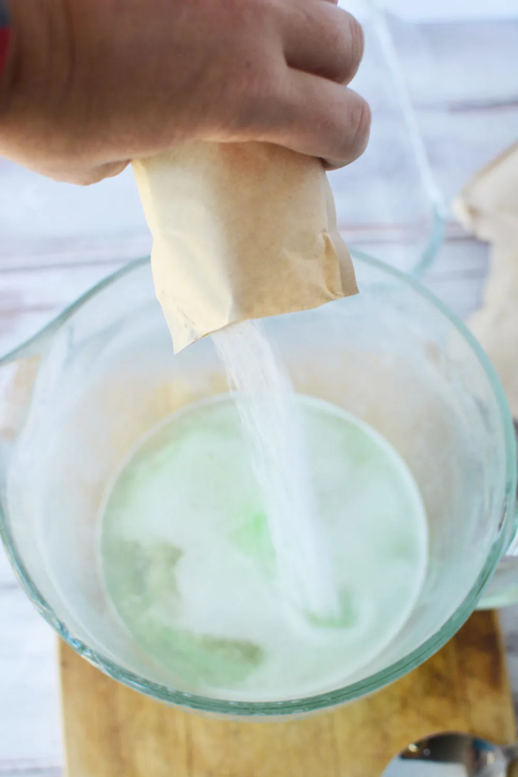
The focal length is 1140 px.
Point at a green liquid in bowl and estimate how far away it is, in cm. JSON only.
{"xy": [231, 556], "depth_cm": 45.7}
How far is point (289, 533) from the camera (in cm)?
45.1
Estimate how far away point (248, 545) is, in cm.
45.9
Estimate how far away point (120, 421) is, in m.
0.490
